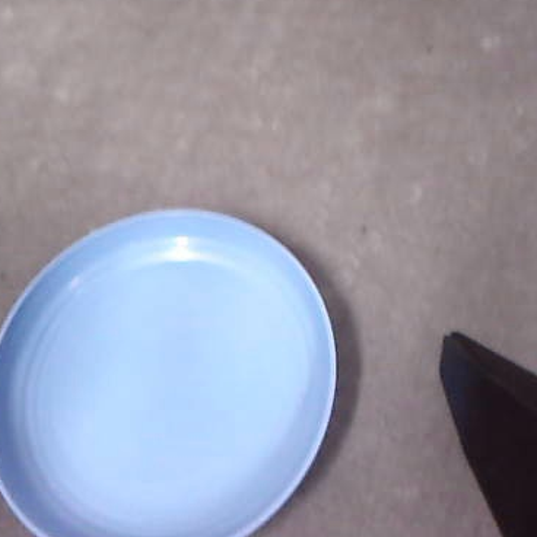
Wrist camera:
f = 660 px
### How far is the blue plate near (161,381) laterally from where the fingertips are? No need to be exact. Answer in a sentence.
The side offset from the fingertips to the blue plate works out to 0.02 m to the left.

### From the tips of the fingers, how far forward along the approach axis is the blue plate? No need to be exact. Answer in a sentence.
The blue plate lies ahead of the gripper tips, along the gripper axis, by 0.21 m.

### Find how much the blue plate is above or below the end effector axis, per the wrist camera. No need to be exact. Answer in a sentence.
To bring the jaws onto the blue plate vertically in the wrist view, the gripper should travel 0.17 m down.

